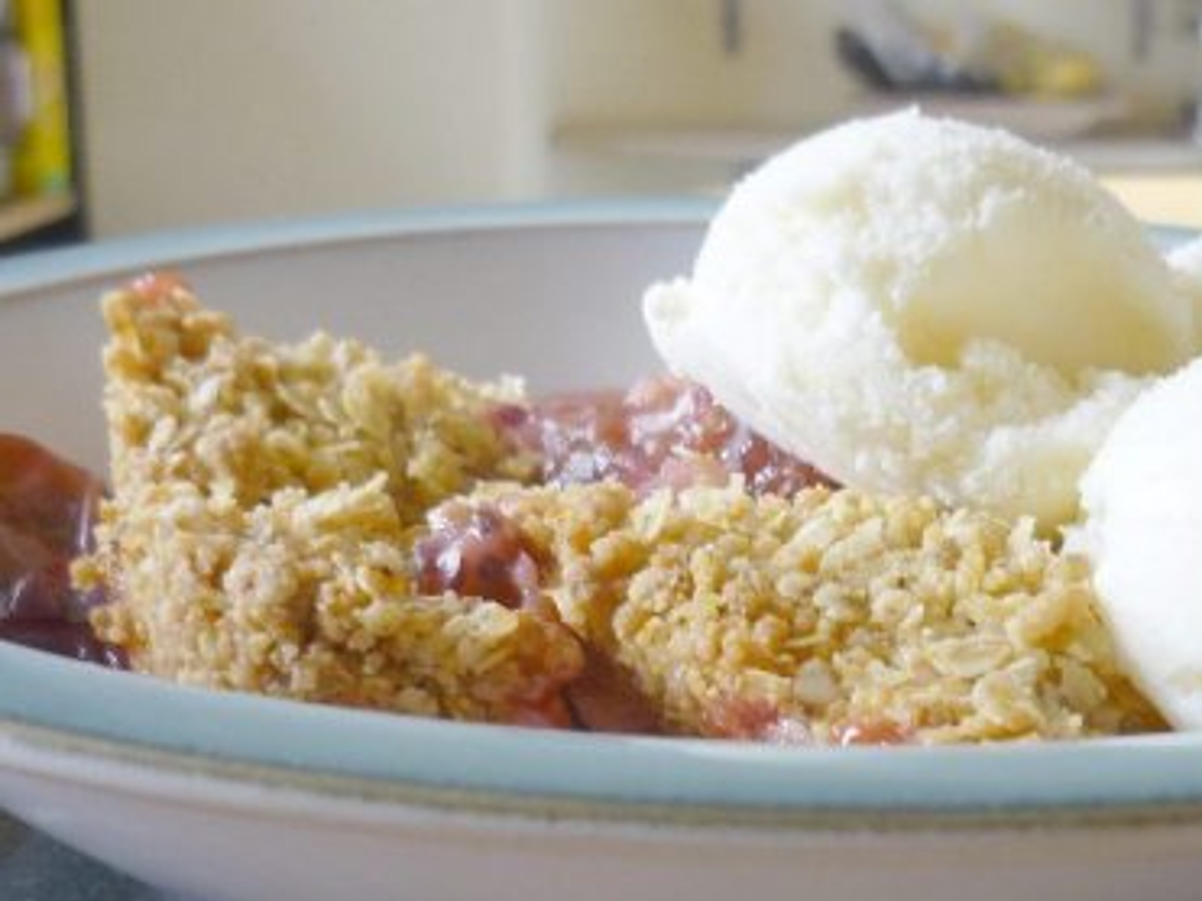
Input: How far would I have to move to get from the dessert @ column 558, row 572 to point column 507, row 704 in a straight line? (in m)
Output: 0.022 m
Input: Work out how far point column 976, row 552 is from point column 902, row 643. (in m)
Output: 0.017 m
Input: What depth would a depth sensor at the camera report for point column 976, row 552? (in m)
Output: 0.371 m
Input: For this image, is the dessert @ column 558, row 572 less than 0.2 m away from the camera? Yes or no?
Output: No
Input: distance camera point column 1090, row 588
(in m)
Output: 0.371 m
